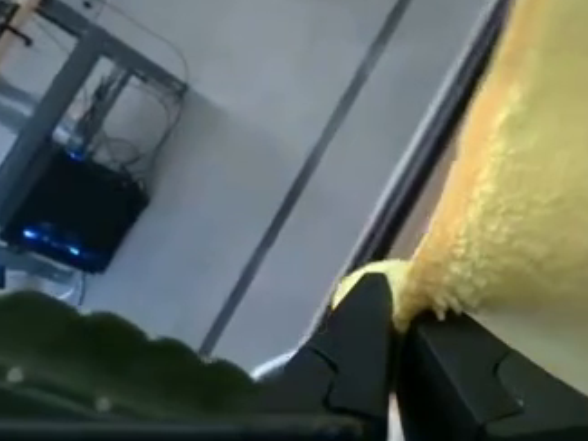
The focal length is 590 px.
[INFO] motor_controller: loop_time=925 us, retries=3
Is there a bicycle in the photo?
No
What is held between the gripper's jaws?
A fluffy cloth
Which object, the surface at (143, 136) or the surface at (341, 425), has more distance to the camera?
The surface at (143, 136)
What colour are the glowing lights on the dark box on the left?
Blue
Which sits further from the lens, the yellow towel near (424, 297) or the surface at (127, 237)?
The surface at (127, 237)
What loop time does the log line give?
The log line gives a loop time of 925 us.
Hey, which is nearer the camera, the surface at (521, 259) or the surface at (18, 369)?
The surface at (521, 259)
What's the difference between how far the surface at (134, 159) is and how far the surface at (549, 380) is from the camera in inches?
~124.6 inches
